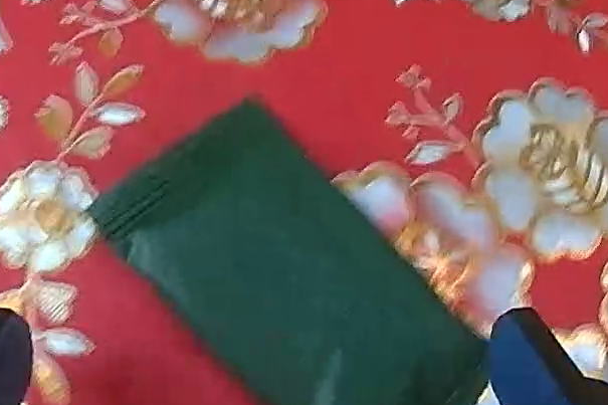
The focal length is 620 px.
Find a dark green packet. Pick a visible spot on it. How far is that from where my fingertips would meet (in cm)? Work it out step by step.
Where the fingertips would meet: at (257, 311), depth ≈ 13.1 cm
Dark green packet: at (290, 286), depth ≈ 13.5 cm
Forward = object depth − fingertip depth = 13.5 − 13.1 = 0.4 cm
Right of the fingertips ≈ 0.7 cm
Down from the fingertips ≈ -0.5 cm
Distance = √(forward² + right² + down²) = √(0.4² + 0.7² + (-0.5)²) = 0.9 cm
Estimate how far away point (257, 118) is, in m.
0.156
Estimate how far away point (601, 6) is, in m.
0.196
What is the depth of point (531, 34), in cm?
18.5
